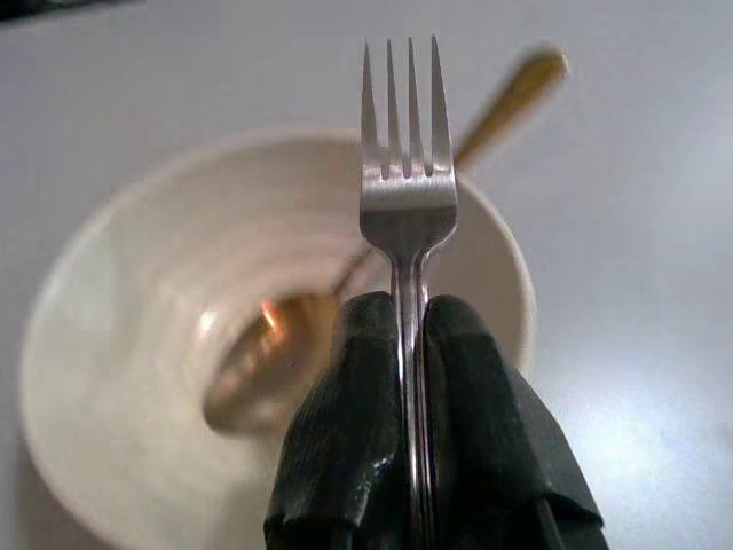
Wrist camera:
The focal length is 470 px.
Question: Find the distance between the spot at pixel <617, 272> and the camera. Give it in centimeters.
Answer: 22.3 cm

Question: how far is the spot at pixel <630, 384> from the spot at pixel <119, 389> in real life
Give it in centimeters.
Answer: 19.6 cm

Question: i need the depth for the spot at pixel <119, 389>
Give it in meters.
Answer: 0.160 m

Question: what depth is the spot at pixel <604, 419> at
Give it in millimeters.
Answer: 182 mm

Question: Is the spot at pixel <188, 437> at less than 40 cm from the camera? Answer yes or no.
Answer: yes

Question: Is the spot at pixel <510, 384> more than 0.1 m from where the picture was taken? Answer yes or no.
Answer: no

